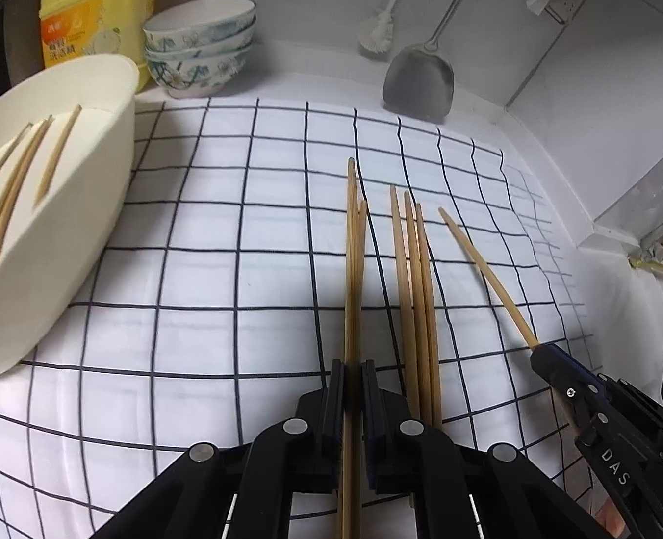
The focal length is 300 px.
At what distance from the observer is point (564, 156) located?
1.093 ft

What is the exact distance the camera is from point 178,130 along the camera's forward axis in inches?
8.83

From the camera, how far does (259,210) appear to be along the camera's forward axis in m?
0.20

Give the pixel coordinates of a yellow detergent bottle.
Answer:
(92, 28)

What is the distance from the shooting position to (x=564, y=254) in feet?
0.98

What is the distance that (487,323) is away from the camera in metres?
0.21

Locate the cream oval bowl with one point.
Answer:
(101, 184)

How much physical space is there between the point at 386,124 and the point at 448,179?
8.5cm

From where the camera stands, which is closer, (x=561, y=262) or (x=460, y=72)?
(x=561, y=262)

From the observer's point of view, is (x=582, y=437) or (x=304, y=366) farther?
(x=304, y=366)

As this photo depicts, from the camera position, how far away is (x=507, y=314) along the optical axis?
0.710 feet

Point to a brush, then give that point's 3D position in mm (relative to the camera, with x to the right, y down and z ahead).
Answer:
(377, 34), at (51, -304, 297)

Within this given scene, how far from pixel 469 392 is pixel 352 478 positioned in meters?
0.11

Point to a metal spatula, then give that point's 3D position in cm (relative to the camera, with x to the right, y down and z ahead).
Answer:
(419,83), at (9.9, -22.4, 29.8)

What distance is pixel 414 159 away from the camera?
27.8 centimetres

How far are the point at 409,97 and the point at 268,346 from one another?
32.2 centimetres

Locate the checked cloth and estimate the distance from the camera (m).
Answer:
(205, 279), 0.170 m

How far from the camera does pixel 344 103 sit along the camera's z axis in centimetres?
32.4

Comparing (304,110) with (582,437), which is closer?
(582,437)

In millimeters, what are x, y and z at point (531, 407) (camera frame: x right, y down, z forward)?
(154, 105, 177)

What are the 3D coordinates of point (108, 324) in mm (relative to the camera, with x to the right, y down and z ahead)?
(-130, 29, 137)

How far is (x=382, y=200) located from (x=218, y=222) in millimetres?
130
